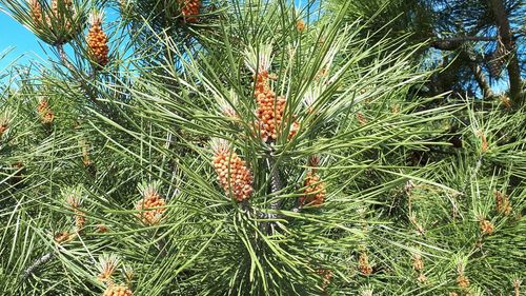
Question: How far does the young pine cone at pixel (150,205) lie from the point of view of this shot?
A) 56.5 cm
B) 161.6 cm
C) 113.8 cm
D) 80.2 cm
Answer: D)

Question: At what distance from the camera does the cluster of pollen cones at pixel (269,110) appear?
A) 33.5 cm
B) 68.1 cm
Answer: B)

Question: Please tell me the depth of the spot at pixel (256,140) as seen from the camera.
A) 68.6 cm
B) 44.9 cm
Answer: A)

Question: Depth to the spot at pixel (188,34), please.
A) 96.5 cm
B) 145.6 cm
Answer: A)

Question: distance from camera to the spot at pixel (36,157)?
A) 159.7 cm
B) 94.5 cm
C) 270.2 cm
D) 55.8 cm
Answer: B)

Question: Are the camera and the spot at pixel (206,4) separated by more than 200 cm?
A) No
B) Yes
Answer: A)

Question: Distance of the young pine cone at pixel (150,205) relative to the cluster of pollen cones at pixel (269,110)?
A) 10.3 cm
B) 19.0 cm
Answer: B)

